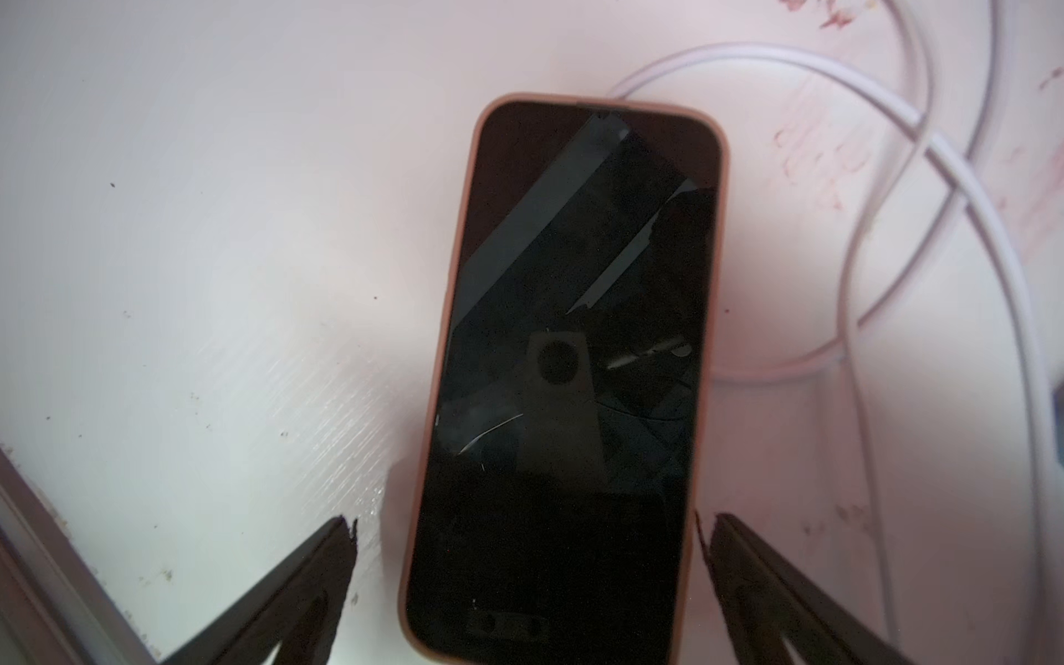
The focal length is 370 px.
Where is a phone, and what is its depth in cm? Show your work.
Position in the image: (545, 569)
Edge pixels: (435, 367), (705, 403)
Size in pixels = √((705 - 435)² + (403 - 367)²) = 272 px
Real size ≈ 7.3 cm
Distance = focal length × real size / size in pixels = 370 × 7.3 / 272 = 9.9 cm
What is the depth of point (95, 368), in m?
0.12
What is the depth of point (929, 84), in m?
0.11
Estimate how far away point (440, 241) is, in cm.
11.9
